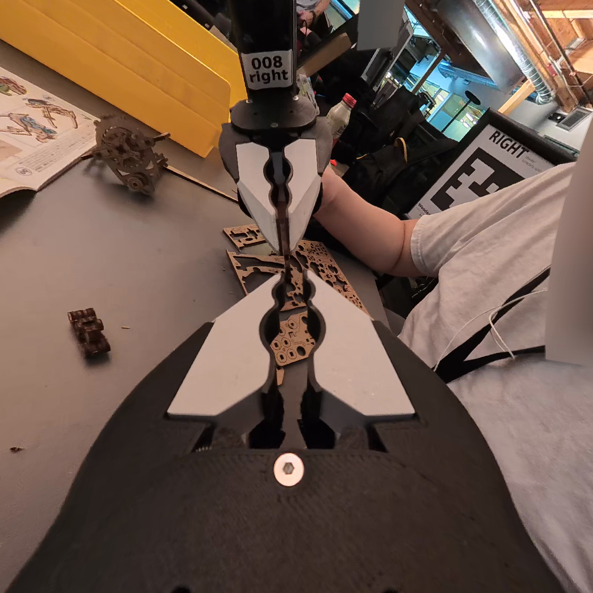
- the spot at pixel <159, 46> range from camera: 26.8 cm
- viewer distance to the spot at pixel <409, 375>: 7.4 cm
- the spot at pixel <332, 8> camera range: 296.2 cm
- the spot at pixel <176, 269>/the spot at pixel <152, 359> closer to camera: the spot at pixel <152, 359>
- the spot at pixel <84, 176> vs the spot at pixel <502, 230> farther: the spot at pixel <502, 230>
- estimated 3D distance, the spot at pixel <152, 359> to the spot at pixel <332, 8>: 449.0 cm
